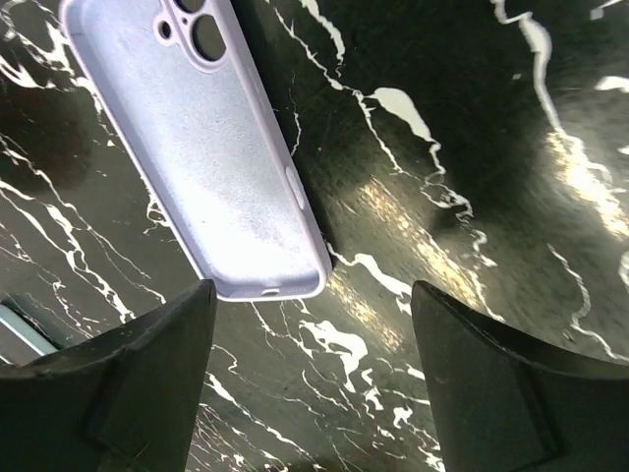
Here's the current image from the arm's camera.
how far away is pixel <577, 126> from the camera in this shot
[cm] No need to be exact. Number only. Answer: 12
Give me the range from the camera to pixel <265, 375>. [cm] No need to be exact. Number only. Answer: 26
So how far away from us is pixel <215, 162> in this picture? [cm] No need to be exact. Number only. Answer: 17
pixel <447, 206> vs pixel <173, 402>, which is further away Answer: pixel <447, 206>
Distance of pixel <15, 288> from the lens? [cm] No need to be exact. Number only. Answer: 32
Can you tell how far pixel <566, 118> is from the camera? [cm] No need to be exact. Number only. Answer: 12
